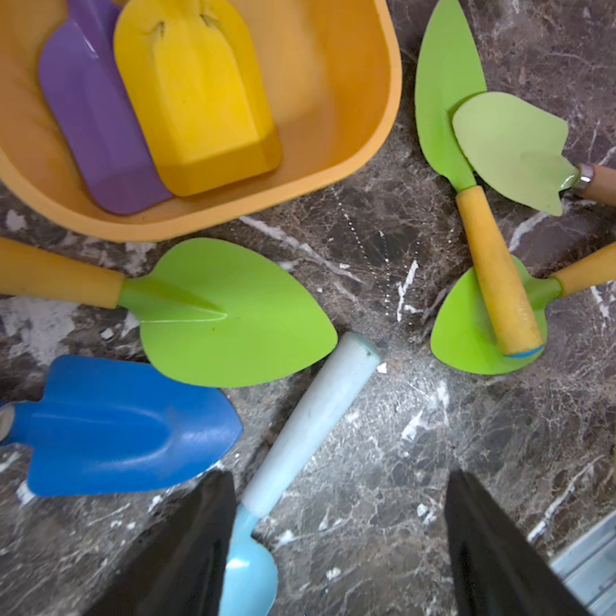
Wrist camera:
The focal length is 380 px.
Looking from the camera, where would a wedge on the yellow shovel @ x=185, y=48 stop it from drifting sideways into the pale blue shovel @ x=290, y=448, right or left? Right
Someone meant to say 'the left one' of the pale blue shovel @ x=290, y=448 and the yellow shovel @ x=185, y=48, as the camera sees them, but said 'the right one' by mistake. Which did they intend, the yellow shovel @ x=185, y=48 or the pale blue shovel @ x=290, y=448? The yellow shovel
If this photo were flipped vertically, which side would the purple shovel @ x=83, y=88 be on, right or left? Left
